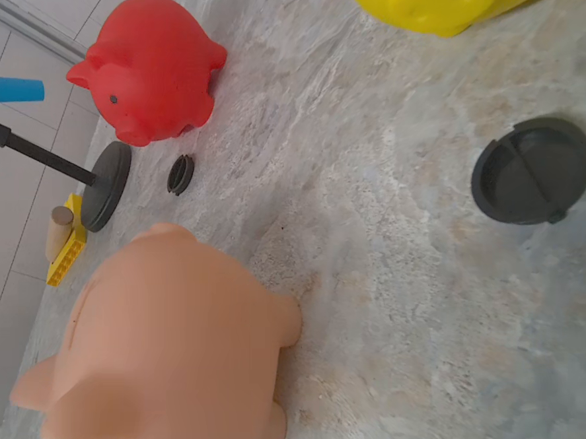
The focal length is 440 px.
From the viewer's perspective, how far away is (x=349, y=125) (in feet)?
0.853

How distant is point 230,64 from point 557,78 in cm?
28.5

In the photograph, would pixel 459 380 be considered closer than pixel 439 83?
Yes

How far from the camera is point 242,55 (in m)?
0.397

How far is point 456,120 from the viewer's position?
21.1cm

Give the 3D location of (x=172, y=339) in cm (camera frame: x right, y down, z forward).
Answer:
(-4.9, 4.5, 17.1)

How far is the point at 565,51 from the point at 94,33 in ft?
2.526

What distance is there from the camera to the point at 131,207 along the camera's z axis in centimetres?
47.5

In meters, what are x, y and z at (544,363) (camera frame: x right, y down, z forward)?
(0.078, 0.043, 0.154)

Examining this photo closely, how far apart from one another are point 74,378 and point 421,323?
142 millimetres

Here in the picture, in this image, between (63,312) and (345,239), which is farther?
(63,312)

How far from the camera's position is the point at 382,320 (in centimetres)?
20.0

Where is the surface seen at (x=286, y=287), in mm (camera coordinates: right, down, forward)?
(-6, 36, 252)

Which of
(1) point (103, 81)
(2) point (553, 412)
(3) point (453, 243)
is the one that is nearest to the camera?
(2) point (553, 412)

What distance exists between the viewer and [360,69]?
0.271 m

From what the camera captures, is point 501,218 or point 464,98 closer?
point 501,218

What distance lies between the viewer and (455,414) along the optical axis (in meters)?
0.166

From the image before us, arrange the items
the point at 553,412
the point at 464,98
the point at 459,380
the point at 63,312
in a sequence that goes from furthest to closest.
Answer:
the point at 63,312 > the point at 464,98 > the point at 459,380 > the point at 553,412

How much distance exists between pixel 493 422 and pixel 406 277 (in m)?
0.061

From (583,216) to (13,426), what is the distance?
0.648m

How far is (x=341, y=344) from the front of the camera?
0.691 ft

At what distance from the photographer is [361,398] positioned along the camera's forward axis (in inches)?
7.62

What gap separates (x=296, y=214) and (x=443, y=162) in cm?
9.0
